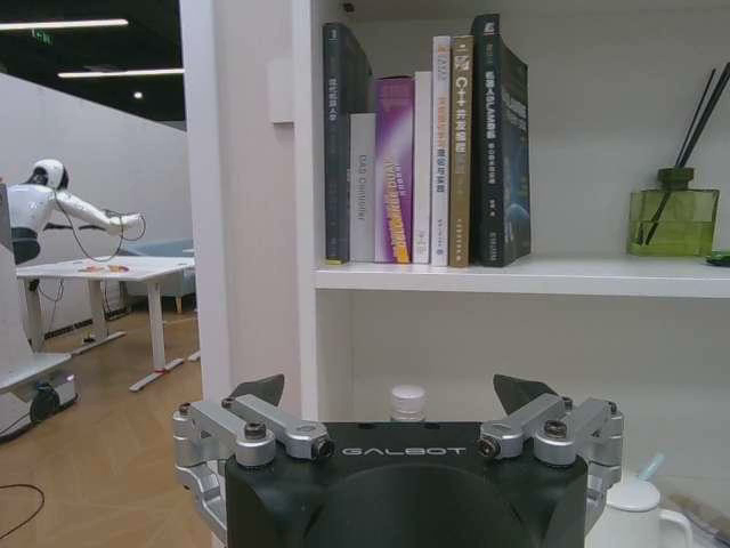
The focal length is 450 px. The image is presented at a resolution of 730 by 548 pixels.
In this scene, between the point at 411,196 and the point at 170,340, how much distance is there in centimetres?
384.4

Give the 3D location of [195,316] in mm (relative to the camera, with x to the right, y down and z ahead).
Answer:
(-1717, 375, 4488)

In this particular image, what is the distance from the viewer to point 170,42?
599.1cm

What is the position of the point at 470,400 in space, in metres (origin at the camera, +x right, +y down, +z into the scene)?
(0.163, 0.189, 0.700)

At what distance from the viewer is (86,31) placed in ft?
19.425

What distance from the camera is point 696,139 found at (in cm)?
58.1

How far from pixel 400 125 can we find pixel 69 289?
4.405 metres

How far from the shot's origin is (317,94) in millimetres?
454

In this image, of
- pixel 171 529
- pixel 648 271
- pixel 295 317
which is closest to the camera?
pixel 648 271

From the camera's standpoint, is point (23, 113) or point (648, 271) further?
point (23, 113)

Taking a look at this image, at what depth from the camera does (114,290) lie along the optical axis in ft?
14.976

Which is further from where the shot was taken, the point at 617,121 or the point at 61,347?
the point at 61,347

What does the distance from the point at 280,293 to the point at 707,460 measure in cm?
70.3

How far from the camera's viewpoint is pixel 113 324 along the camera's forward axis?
4.254 meters

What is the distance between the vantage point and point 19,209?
235.8cm

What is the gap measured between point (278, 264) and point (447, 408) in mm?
352

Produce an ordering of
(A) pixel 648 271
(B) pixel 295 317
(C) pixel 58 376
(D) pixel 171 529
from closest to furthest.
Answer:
(A) pixel 648 271, (B) pixel 295 317, (D) pixel 171 529, (C) pixel 58 376

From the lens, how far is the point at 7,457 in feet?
6.824

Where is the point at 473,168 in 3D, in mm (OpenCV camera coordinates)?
(115, -119, 478)

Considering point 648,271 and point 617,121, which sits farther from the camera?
point 617,121

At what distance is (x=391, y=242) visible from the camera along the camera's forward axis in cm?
50.7

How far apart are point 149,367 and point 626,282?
3.386 metres

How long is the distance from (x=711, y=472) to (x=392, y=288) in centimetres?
61.2
